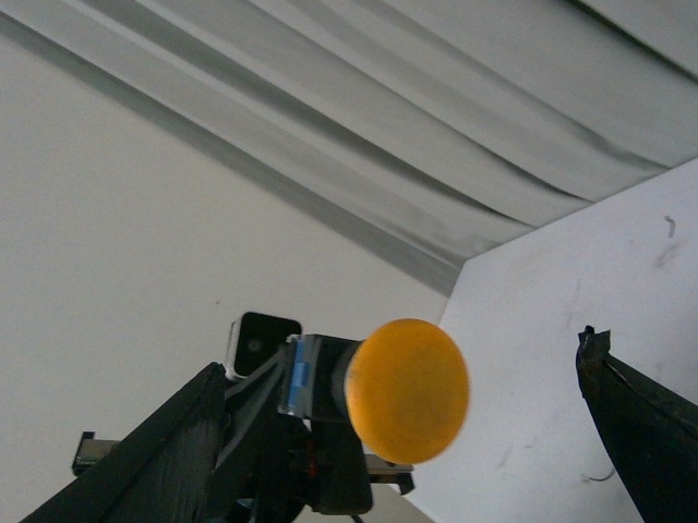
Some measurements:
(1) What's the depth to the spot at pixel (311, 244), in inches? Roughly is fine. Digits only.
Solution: 36
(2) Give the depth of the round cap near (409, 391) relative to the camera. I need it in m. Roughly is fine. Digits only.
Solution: 0.12
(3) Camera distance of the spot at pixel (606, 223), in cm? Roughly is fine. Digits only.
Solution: 57
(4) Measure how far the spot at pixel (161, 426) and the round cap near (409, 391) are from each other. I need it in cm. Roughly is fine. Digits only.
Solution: 6
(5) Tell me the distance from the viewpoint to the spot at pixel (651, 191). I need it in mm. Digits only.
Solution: 521
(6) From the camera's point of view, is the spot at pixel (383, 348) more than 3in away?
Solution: yes
